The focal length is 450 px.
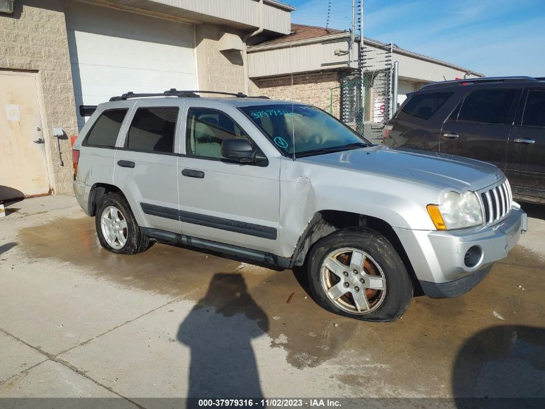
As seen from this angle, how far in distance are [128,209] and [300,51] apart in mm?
9794

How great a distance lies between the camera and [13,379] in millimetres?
3042

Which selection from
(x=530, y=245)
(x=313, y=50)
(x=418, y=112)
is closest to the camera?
(x=530, y=245)

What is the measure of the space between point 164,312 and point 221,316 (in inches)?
21.1

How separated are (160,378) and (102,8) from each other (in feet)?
31.2

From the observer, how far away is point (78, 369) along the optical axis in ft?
10.3

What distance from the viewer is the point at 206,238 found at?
4512 mm

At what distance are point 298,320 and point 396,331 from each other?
0.78 metres

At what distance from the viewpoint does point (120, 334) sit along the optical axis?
361cm

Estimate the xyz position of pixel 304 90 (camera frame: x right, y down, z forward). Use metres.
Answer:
(1.02, -3.61, 14.32)

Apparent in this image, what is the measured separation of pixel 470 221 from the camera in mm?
3308

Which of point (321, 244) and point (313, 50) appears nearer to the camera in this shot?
point (321, 244)

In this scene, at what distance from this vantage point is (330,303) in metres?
3.74

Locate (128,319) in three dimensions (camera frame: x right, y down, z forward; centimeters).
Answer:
(-124, 99, 386)

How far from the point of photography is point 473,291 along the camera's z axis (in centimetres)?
423

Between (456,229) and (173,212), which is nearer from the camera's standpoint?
(456,229)

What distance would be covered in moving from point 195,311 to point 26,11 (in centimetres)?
757

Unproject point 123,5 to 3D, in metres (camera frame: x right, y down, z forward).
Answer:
(-3.37, -4.50, 10.18)

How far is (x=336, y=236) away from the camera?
3640 mm

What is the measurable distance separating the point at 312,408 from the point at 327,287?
120 centimetres

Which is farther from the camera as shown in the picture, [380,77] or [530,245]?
[380,77]

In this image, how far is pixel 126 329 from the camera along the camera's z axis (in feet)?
12.1

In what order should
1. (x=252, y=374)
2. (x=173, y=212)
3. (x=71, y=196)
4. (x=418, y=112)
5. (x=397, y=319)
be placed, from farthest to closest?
1. (x=71, y=196)
2. (x=418, y=112)
3. (x=173, y=212)
4. (x=397, y=319)
5. (x=252, y=374)
